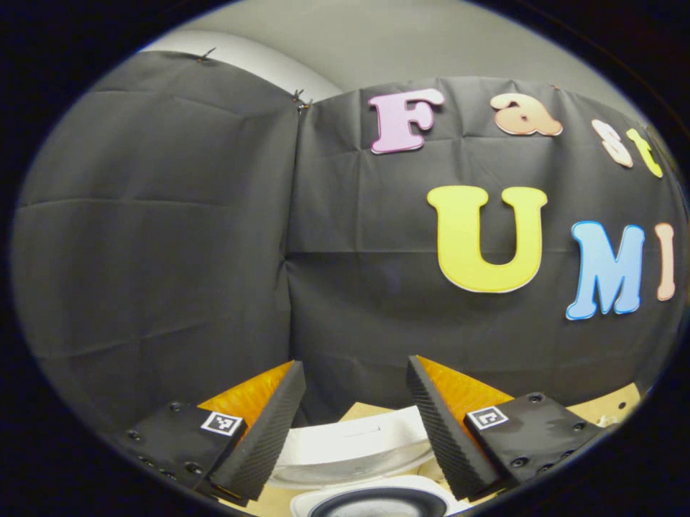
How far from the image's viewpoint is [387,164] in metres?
0.737

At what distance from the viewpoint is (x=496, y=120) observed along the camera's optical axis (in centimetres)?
52.0

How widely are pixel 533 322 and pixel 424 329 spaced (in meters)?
0.347

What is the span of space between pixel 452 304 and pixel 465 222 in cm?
27.2

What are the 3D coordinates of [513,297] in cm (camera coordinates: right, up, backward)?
(47.4, -12.4, -51.1)

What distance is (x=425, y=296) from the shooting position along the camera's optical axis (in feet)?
2.107

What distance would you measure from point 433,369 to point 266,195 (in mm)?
859

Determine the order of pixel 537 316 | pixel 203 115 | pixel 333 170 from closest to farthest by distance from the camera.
pixel 537 316 → pixel 203 115 → pixel 333 170

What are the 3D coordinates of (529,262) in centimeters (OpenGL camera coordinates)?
(50.6, -1.1, -48.2)

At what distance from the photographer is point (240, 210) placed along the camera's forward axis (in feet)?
2.362

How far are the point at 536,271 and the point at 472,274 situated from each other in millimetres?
199

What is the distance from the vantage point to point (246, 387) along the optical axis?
10.1 centimetres

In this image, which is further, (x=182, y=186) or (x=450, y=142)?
(x=450, y=142)

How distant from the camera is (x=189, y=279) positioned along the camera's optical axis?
0.562 metres

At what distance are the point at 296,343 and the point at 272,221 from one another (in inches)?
22.66

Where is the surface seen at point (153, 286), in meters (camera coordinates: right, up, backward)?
(-0.519, -0.083, -0.457)

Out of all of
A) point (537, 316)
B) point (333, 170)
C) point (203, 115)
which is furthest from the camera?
point (333, 170)

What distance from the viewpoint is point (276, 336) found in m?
0.833

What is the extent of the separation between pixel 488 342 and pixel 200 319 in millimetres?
874

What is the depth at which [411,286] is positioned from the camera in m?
0.665

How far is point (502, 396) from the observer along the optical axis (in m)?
0.072

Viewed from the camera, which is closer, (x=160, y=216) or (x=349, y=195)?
(x=160, y=216)

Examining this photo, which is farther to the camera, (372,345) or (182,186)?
(372,345)
